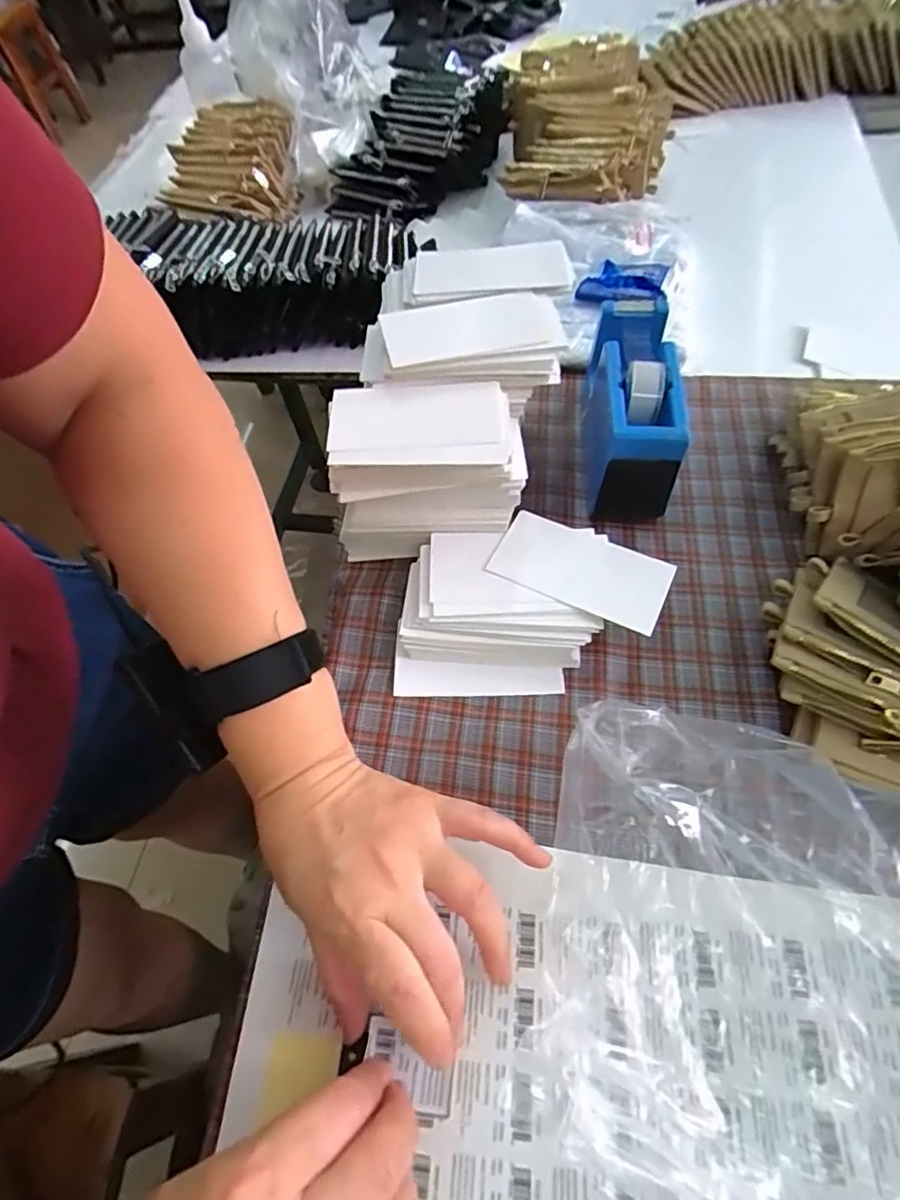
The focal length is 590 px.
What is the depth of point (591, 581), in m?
0.347
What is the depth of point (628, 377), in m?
0.375
